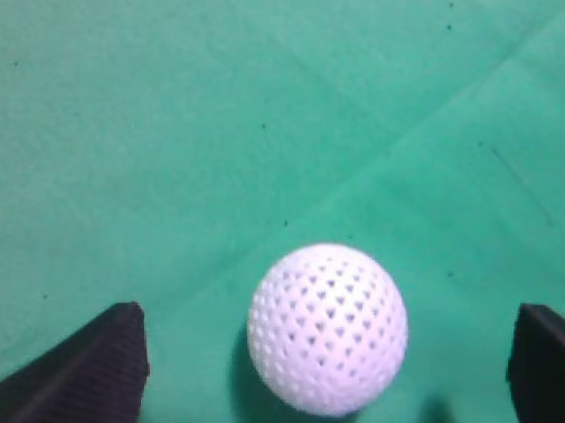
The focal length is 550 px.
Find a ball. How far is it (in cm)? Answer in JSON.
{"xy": [327, 328], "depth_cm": 12.5}
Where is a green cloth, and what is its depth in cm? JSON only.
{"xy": [187, 115], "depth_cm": 16.0}
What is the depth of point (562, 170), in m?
0.171
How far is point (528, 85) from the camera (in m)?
0.169
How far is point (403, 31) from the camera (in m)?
0.166
